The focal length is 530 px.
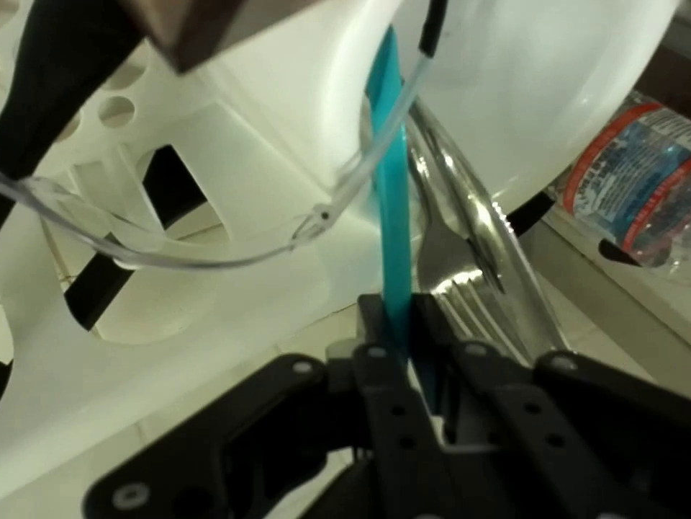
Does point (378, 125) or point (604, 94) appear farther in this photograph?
point (604, 94)

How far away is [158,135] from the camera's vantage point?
0.696 feet

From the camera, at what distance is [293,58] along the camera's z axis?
12.6 cm

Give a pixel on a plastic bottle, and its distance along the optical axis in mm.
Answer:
(654, 181), 248 mm

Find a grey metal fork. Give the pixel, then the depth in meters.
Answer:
(449,260), 0.187 meters

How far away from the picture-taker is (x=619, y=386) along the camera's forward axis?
115mm

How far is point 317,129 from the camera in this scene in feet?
0.458

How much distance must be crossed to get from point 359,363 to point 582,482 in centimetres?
5.4

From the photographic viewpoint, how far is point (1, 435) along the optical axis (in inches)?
6.01

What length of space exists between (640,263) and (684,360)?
0.252m

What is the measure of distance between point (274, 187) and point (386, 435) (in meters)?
0.120

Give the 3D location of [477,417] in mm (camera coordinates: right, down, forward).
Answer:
(27, 32, 110)

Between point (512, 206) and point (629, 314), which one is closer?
point (512, 206)

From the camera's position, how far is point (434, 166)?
0.188 m

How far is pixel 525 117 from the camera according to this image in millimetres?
201

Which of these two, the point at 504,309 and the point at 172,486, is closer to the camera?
the point at 172,486

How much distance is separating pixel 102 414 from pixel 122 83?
0.393 ft

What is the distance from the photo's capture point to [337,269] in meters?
0.179

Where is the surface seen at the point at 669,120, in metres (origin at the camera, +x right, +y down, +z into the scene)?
(0.148, -0.063, 0.254)
